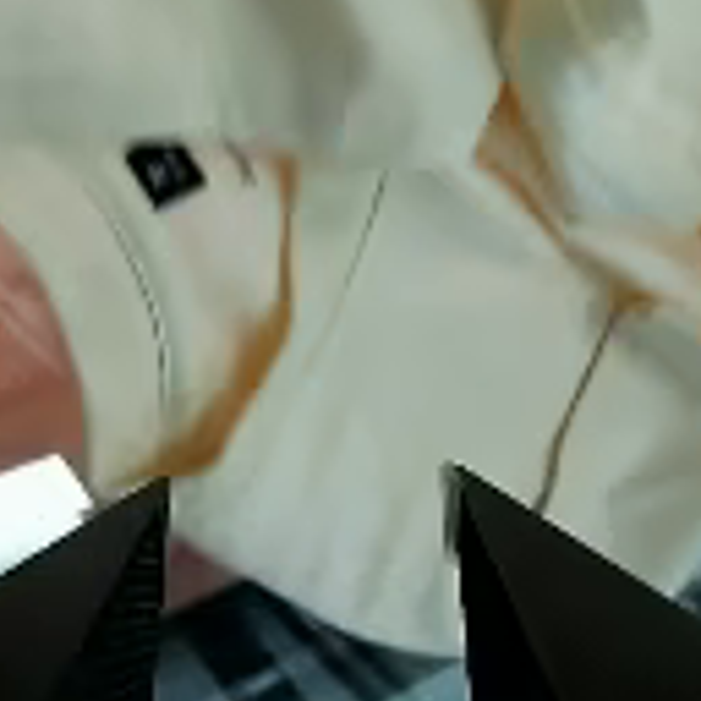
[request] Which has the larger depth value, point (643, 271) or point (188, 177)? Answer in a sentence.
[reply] The farther one is point (643, 271).
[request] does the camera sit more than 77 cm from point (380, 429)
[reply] no
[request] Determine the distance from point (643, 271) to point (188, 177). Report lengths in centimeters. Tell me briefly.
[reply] Somewhere around 16.7 cm.
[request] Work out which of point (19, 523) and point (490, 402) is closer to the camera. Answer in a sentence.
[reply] Point (19, 523) is nearer.
